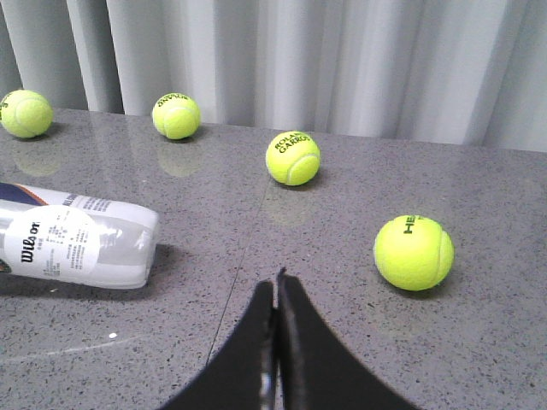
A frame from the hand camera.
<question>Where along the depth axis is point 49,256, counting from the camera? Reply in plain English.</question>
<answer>From the viewpoint of this photo, point 49,256 is 32.6 centimetres away.</answer>
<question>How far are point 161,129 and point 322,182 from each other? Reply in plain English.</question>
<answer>The 3D distance between point 161,129 and point 322,182 comes to 24.8 centimetres.</answer>
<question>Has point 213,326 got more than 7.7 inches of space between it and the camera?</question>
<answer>yes</answer>
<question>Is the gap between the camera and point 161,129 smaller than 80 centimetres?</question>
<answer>yes</answer>
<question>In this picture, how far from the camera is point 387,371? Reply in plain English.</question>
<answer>The distance from the camera to point 387,371 is 31.3 centimetres.</answer>
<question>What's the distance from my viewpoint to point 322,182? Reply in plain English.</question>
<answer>From the viewpoint of this photo, point 322,182 is 54.3 centimetres away.</answer>
